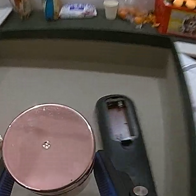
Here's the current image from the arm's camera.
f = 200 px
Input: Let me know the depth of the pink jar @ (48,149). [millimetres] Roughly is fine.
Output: 84
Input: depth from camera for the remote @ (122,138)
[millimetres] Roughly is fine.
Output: 188
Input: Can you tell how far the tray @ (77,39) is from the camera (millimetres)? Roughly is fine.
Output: 251
